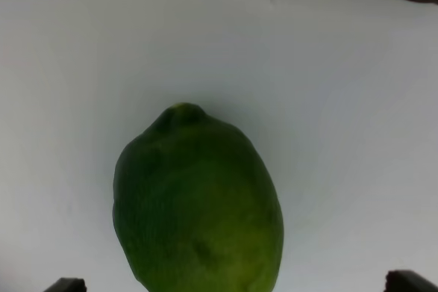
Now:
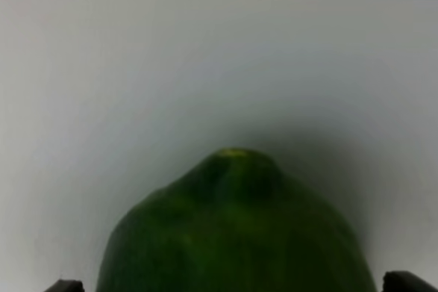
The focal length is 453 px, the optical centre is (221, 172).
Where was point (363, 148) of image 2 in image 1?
[251, 110]
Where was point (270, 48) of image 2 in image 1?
[188, 53]
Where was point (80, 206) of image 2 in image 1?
[76, 162]
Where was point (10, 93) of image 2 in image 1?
[27, 90]
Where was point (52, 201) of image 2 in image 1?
[57, 160]
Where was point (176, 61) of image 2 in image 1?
[132, 64]
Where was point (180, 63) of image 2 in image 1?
[134, 65]
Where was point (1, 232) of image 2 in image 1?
[23, 184]
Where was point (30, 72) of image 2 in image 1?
[40, 76]
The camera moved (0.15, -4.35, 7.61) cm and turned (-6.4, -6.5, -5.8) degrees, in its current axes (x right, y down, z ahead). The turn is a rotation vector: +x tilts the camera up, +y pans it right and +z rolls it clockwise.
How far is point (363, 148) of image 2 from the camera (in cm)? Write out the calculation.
Same point in image 1: (251, 110)
Lens distortion: small
With the camera's turn undone = (251, 110) rotated by (6.4, 6.5, 5.8) degrees = (313, 62)
Disparity in y = 62 − 148 = -86 px
Pixels from centre = 62 − 172 = -110 px
Depth = (focal length × move down − pixels from centre × move ahead) ÷ disparity = (453 × (-4.35) − (-110) × 7.61) ÷ (-86) = (-1970.55 − (-837.1)) ÷ (-86) = -1133.45 ÷ (-86) = 13.2 cm
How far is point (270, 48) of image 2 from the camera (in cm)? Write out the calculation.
Same point in image 1: (188, 53)
Lens distortion: small
With the camera's turn undone = (188, 53) rotated by (6.4, 6.5, 5.8) degrees = (254, -3)
Disparity in y = -3 − 48 = -51 px
Pixels from centre = -3 − 172 = -175 px
Depth = (focal length × move down − pixels from centre × move ahead) ÷ disparity = (453 × (-4.35) − (-175) × 7.61) ÷ (-51) = (-1970.55 − (-1331.75)) ÷ (-51) = -638.8 ÷ (-51) = 12.5 cm
